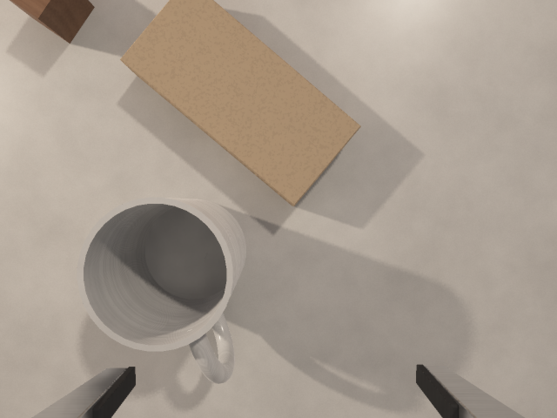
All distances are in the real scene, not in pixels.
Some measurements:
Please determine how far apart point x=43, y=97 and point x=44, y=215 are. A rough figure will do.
83 mm
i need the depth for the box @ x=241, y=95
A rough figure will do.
204 mm
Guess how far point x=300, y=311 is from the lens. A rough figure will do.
234 mm
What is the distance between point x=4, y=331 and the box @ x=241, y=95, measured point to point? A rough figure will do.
234 mm
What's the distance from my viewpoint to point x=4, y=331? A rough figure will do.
230 mm
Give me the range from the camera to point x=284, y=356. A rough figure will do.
234 mm
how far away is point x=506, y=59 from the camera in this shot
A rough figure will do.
233 mm
